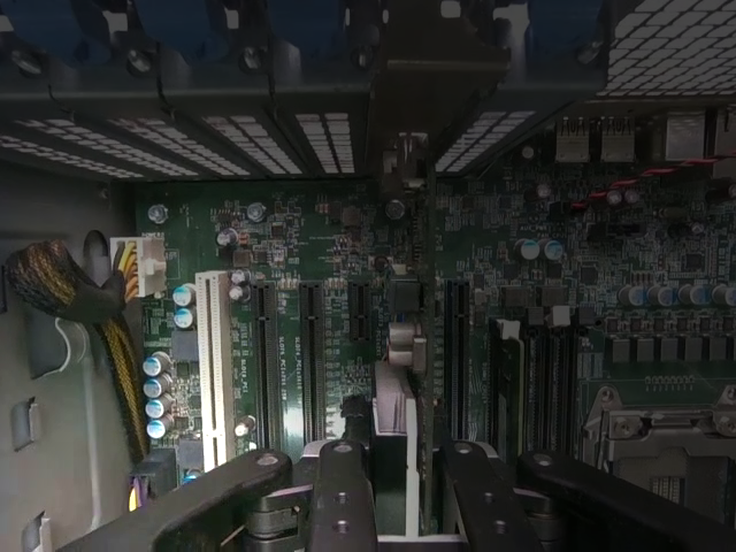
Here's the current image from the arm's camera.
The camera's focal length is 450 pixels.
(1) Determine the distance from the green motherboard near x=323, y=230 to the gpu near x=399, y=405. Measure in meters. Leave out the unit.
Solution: 0.091
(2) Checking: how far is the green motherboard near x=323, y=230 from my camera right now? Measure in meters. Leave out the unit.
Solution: 0.192
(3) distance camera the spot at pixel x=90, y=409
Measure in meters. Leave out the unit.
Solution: 0.171
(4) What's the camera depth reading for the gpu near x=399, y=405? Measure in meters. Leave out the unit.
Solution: 0.127
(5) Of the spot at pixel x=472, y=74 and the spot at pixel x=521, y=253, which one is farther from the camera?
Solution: spot at pixel x=521, y=253
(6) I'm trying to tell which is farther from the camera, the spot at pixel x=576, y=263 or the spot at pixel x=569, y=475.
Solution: spot at pixel x=576, y=263
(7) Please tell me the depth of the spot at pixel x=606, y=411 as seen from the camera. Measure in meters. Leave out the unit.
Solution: 0.197
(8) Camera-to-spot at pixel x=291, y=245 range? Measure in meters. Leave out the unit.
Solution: 0.193
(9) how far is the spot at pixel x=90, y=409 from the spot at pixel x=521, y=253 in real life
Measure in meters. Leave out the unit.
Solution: 0.180
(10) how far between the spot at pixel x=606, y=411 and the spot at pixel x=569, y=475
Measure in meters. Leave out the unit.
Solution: 0.119
